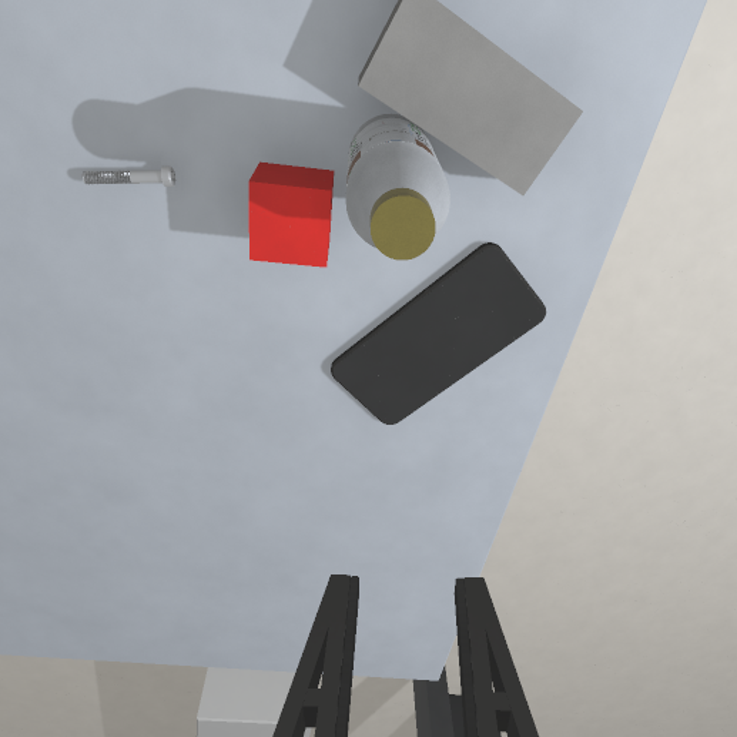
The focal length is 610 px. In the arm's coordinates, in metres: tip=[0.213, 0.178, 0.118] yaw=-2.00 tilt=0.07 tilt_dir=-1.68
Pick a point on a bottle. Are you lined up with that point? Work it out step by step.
Bottle: pixel (395, 187)
Going straight down, the gripper lands at: (379, 242)
Error right in the picture ≈ 0.008 m
Error up in the picture ≈ 0.020 m
Picture right, in the arm's axes = (cos(yaw), sin(yaw)) = (cos(-2.00), sin(-2.00)) = (-0.416, -0.909)
Picture up, in the arm's axes = (-sin(yaw), cos(yaw)) = (0.909, -0.416)
Move = error right × picture right + error up × picture up = 0.008 × (-0.416, -0.909) + 0.020 × (0.909, -0.416) = (0.015, -0.016) m
New position = tip + move = (0.213, 0.178) + (0.015, -0.016) = (0.228, 0.162) m
Distance to move = √(0.015² + (-0.016)²) = 0.022 m
Lined up (within 0.02 m)? 0.022 ≥ 0.02, so no
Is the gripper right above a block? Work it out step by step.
Block: pixel (290, 214)
Going straight down, the gripper lands at: (379, 242)
Error right in the picture ≈ -0.051 m
Error up in the picture ≈ -0.014 m (measured parallel to the ground, though from here the point appears above the landing spot)
Picture right, in the arm's axes = (cos(yaw), sin(yaw)) = (cos(-2.00), sin(-2.00)) = (-0.416, -0.909)
Picture up, in the arm's axes = (-sin(yaw), cos(yaw)) = (0.909, -0.416)
Move = error right × picture right + error up × picture up = -0.051 × (-0.416, -0.909) + (-0.014) × (0.909, -0.416) = (0.008, 0.052) m
New position = tip + move = (0.213, 0.178) + (0.008, 0.052) = (0.221, 0.230) m
Distance to move = √(0.008² + 0.052²) = 0.053 m
Lined up (within 0.02 m)? 0.053 ≥ 0.02, so no
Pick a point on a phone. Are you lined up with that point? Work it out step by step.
Phone: pixel (439, 335)
Going straight down, the gripper lands at: (379, 242)
Error right in the picture ≈ 0.047 m
Error up in the picture ≈ -0.118 m
Picture right, in the arm's axes = (cos(yaw), sin(yaw)) = (cos(-2.00), sin(-2.00)) = (-0.416, -0.909)
Picture up, in the arm's axes = (-sin(yaw), cos(yaw)) = (0.909, -0.416)
Move = error right × picture right + error up × picture up = 0.047 × (-0.416, -0.909) + (-0.118) × (0.909, -0.416) = (-0.127, 0.006) m
New position = tip + move = (0.213, 0.178) + (-0.127, 0.006) = (0.086, 0.184) m
Distance to move = √((-0.127)² + 0.006²) = 0.127 m
Lined up (within 0.02 m)? 0.127 ≥ 0.02, so no
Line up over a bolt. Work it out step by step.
Bolt: pixel (131, 177)
Going straight down, the gripper lands at: (379, 242)
Error right in the picture ≈ -0.151 m
Error up in the picture ≈ -0.001 m
Picture right, in the arm's axes = (cos(yaw), sin(yaw)) = (cos(-2.00), sin(-2.00)) = (-0.416, -0.909)
Picture up, in the arm's axes = (-sin(yaw), cos(yaw)) = (0.909, -0.416)
Move = error right × picture right + error up × picture up = -0.151 × (-0.416, -0.909) + (-0.001) × (0.909, -0.416) = (0.062, 0.138) m
New position = tip + move = (0.213, 0.178) + (0.062, 0.138) = (0.275, 0.316) m
Distance to move = √(0.062² + 0.138²) = 0.151 m
Lined up before the move (within 0.02 m)? 0.151 ≥ 0.02, so no
